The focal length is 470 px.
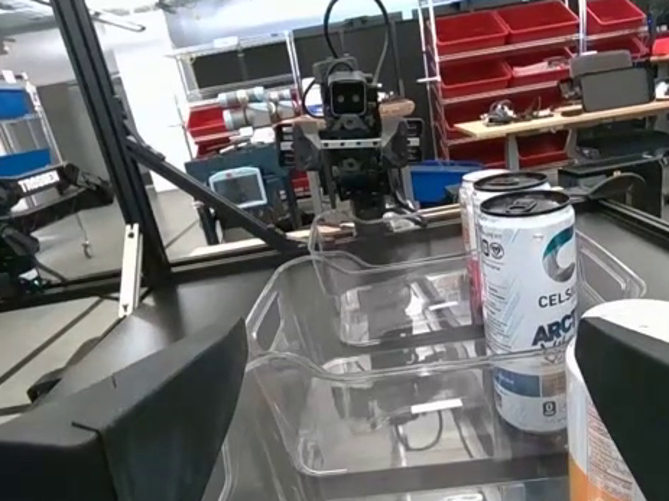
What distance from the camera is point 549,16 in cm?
343.1

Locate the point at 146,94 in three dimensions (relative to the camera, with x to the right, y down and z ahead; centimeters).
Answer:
(-179.4, -150.0, 463.6)

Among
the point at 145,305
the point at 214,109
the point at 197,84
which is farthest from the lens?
the point at 197,84

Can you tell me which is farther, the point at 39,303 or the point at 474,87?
the point at 474,87

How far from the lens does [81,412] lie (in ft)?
0.212

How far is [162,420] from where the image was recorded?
0.074 metres

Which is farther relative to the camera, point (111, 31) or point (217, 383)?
point (111, 31)

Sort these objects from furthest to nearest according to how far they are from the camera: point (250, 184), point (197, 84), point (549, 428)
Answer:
1. point (197, 84)
2. point (250, 184)
3. point (549, 428)

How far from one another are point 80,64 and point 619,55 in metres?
2.953

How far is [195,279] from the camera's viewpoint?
0.800 meters

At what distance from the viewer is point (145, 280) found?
0.790m

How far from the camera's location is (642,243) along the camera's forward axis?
58.2cm

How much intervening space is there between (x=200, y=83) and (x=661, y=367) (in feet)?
15.353

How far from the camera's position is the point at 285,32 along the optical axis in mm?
4089

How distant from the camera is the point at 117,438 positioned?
0.210ft

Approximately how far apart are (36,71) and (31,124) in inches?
29.60

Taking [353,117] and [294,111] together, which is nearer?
[353,117]

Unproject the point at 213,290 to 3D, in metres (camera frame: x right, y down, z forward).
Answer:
(-0.183, 0.062, 0.728)

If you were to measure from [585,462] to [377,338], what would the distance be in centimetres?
28.5

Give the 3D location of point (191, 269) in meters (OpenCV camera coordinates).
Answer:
(-0.238, 0.032, 0.807)

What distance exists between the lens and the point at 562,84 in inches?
111.64

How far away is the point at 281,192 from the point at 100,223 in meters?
2.800

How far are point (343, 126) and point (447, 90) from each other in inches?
124.93
